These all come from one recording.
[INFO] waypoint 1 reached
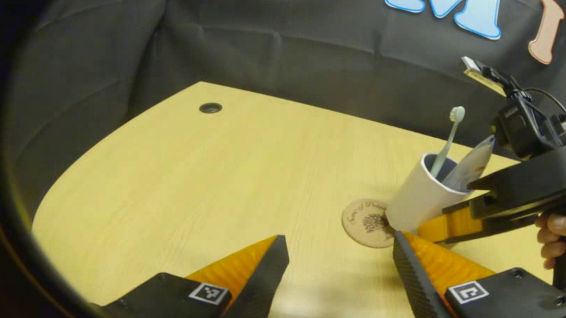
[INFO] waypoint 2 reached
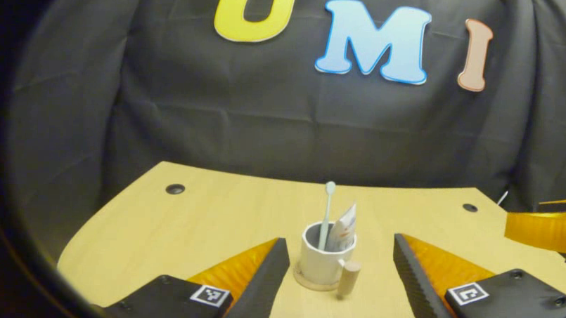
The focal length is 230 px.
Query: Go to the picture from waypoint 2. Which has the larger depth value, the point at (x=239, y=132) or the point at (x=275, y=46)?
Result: point at (x=239, y=132)
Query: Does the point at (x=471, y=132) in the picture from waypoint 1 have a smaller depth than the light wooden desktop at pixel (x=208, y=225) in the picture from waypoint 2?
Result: no
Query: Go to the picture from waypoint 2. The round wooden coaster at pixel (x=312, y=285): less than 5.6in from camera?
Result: no
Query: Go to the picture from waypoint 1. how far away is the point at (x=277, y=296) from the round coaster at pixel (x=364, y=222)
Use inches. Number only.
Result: 7.2
